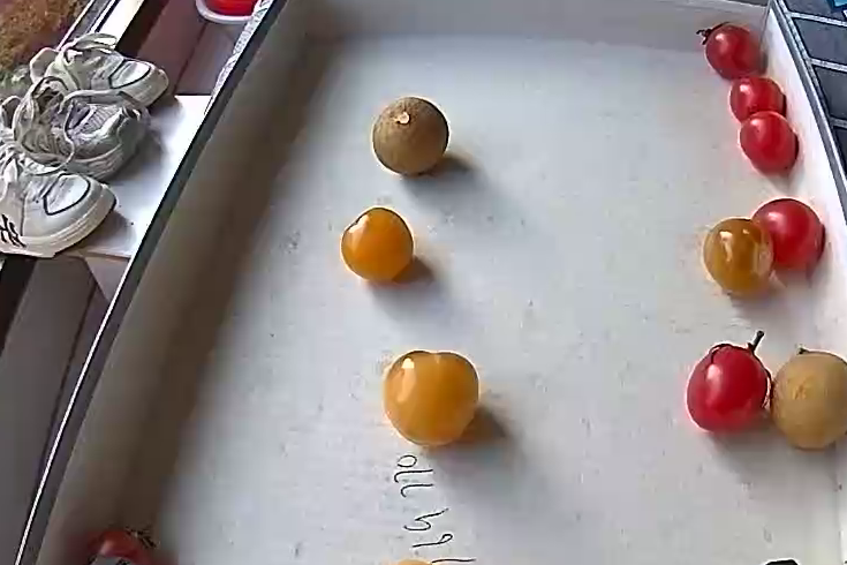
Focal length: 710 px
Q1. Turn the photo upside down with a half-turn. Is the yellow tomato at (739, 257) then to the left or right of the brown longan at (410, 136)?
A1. left

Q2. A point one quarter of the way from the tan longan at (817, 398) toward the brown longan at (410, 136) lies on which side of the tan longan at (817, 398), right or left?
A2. left

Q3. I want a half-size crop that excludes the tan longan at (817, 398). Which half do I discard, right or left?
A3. right

